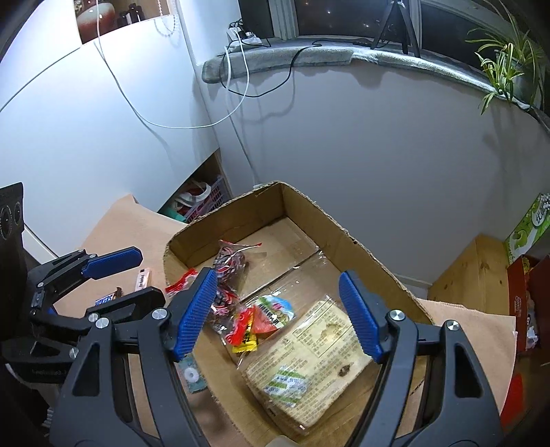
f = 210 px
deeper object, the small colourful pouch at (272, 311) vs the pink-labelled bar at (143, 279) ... the pink-labelled bar
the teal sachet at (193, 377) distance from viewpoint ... 0.17 m
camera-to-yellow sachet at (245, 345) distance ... 0.18 m
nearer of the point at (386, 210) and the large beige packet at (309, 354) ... the large beige packet at (309, 354)
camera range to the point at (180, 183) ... 0.62 m
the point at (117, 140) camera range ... 0.38 m
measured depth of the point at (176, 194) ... 0.75 m
